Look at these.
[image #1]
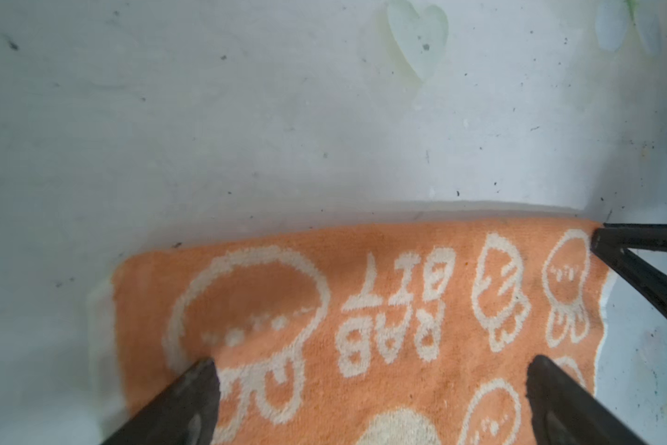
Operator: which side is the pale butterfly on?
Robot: right
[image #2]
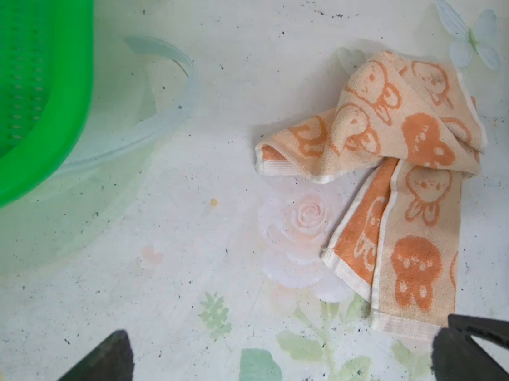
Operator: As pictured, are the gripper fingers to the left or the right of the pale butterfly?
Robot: left
